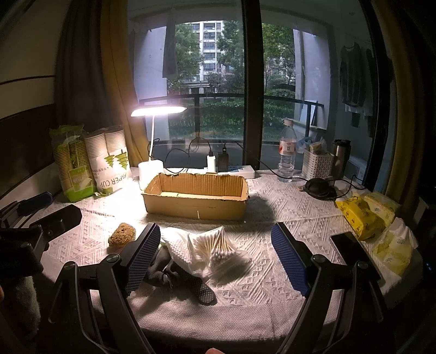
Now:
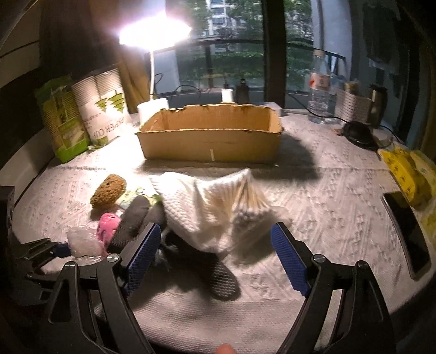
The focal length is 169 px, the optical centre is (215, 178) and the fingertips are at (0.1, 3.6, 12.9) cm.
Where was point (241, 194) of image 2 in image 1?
[217, 242]
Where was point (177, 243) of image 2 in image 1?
[177, 271]
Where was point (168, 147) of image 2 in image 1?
[166, 207]
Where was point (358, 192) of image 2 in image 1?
[308, 237]
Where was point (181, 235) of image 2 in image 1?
[180, 266]
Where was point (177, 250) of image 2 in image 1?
[177, 275]
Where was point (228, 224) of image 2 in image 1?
[208, 260]
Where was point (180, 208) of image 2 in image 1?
[180, 250]
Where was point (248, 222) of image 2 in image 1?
[220, 260]
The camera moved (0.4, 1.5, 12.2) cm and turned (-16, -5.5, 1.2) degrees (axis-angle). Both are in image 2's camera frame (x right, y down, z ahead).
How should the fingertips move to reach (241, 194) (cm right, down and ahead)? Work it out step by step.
Match in image 1: (217, 242)
Lens distortion: small
Corrected for the turn = (217, 242) rotated by (16, 5.5, -1.2) degrees = (234, 192)
Parallax in x = 234 - 241 = -7 px, too small to triangulate
Depth: about 19.3 cm
Right of the camera = (x - centre x) * depth / focal length = (241 - 215) * 19.3 / 169 = 3.0 cm
Down from the camera = (y - centre y) * depth / focal length = (194 - 178) * 19.3 / 169 = 1.8 cm
Offset = (right, down, depth) - fingertips = (3.0, 1.8, 19.3) - (0.1, 3.6, 12.9) = (2.9, -1.8, 6.4) cm
Would closing now pinch that exact spot? no
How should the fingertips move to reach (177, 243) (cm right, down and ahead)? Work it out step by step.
Match in image 1: (177, 271)
Lens distortion: too large to triangulate
Depth: about 15.4 cm
Right of the camera: about -3.8 cm
Down from the camera: about 6.5 cm
Offset = (right, down, depth) - fingertips = (-3.8, 6.5, 15.4) - (0.1, 3.6, 12.9) = (-3.9, 2.9, 2.5) cm
Would closing now pinch that exact spot? no
